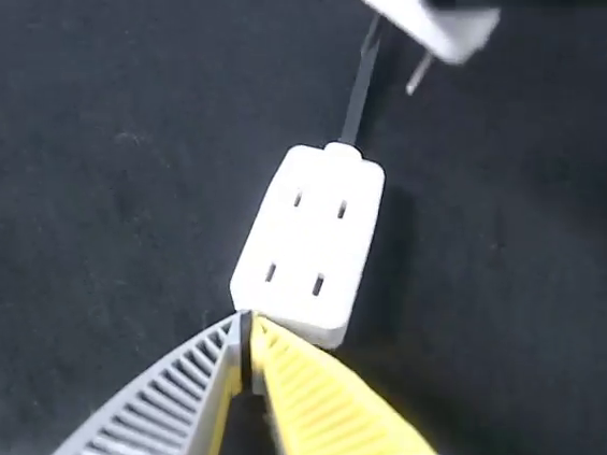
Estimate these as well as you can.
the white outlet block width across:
3 cm.
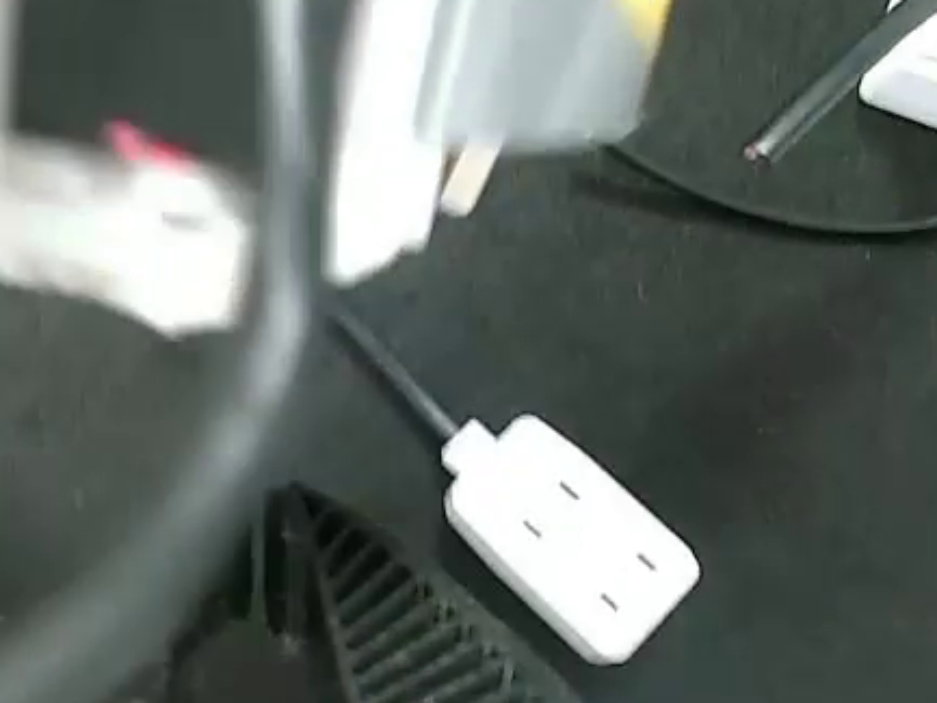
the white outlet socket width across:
3 cm.
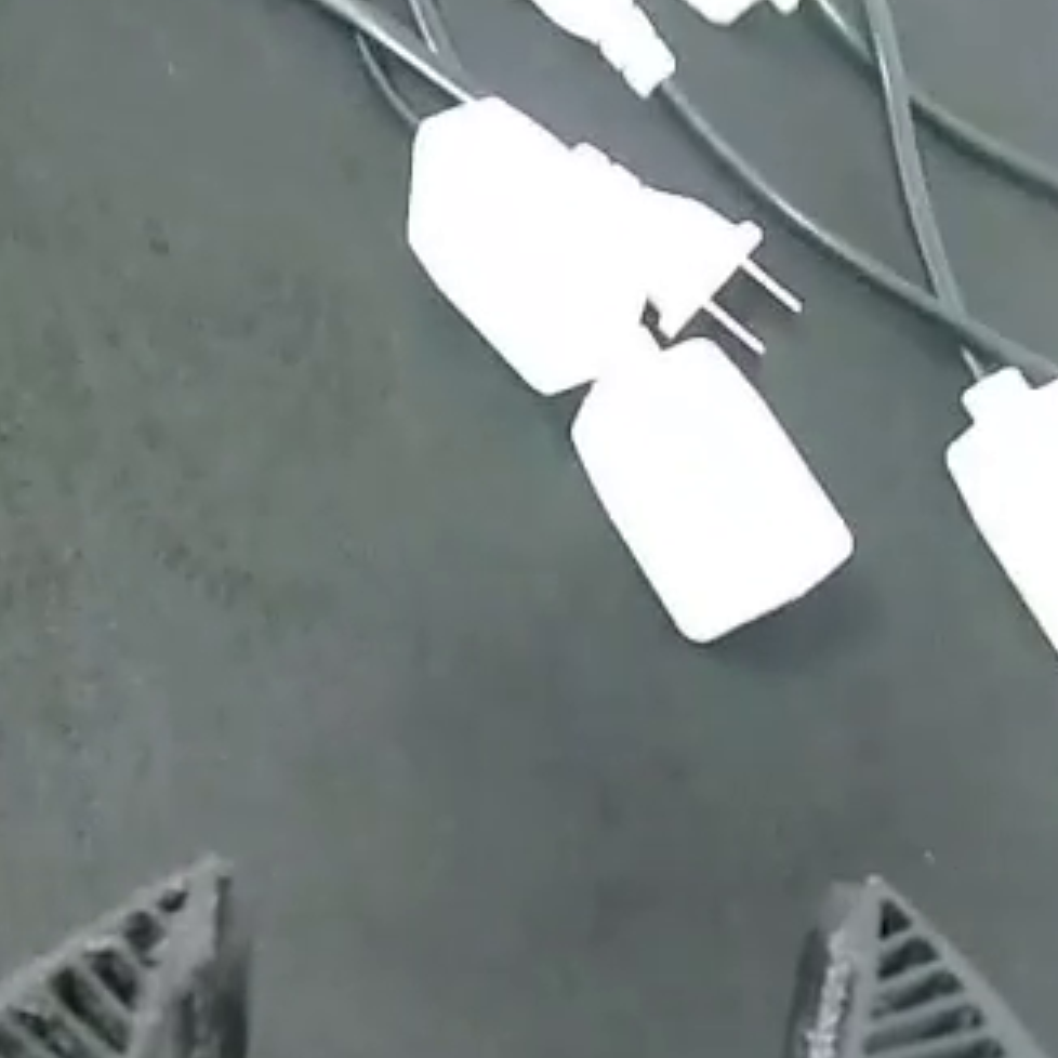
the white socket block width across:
4 cm.
